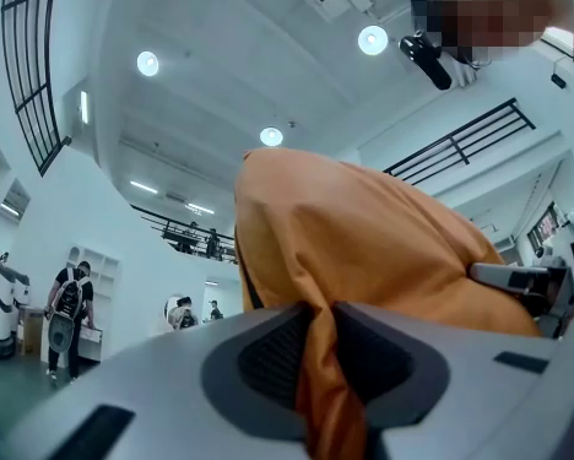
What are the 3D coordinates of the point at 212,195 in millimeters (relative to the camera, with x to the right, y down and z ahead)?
(-3092, -1370, 7572)

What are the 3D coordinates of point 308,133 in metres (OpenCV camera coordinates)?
(0.546, -2.806, 4.917)

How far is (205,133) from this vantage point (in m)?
4.998

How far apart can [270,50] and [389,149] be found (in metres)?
3.411

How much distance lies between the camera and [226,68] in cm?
335.7

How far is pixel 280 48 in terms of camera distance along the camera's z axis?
295.9cm

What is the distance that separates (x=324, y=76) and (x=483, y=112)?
11.522ft

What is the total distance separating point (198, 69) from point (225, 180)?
12.924ft

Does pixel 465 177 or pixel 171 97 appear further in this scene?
pixel 171 97

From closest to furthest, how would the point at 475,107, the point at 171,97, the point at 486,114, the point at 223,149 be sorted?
the point at 486,114, the point at 475,107, the point at 171,97, the point at 223,149

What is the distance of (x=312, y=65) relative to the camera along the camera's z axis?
3254mm

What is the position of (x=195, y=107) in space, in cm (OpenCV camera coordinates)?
(-256.6, -315.3, 424.3)

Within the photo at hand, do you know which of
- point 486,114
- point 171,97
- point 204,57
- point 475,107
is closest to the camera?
point 486,114

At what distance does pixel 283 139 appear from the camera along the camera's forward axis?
5164 millimetres

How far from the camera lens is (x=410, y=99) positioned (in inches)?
115.76

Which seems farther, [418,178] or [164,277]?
[164,277]

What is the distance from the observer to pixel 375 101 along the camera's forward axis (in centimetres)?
363.9

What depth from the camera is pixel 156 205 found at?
293.17 inches

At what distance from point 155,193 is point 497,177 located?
10.019 m

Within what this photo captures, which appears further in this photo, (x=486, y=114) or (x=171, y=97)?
(x=171, y=97)

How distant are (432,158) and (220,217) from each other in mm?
8782

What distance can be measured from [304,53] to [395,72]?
2.255 meters

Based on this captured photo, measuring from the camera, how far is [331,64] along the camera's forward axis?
10.401ft
